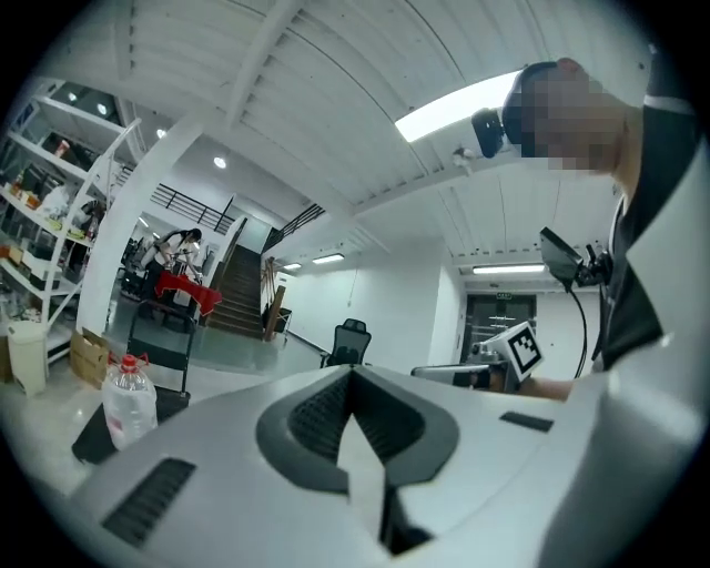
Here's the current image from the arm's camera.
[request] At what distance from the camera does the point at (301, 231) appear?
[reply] 398 centimeters
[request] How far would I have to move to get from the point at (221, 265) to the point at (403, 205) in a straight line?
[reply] 342 centimeters
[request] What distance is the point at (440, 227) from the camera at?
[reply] 242 centimeters
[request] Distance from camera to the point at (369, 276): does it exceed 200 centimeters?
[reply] yes
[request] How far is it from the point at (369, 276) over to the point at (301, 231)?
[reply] 206 centimeters
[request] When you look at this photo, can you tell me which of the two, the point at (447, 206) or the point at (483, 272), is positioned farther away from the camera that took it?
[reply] the point at (483, 272)
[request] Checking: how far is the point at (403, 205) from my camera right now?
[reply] 221 centimeters
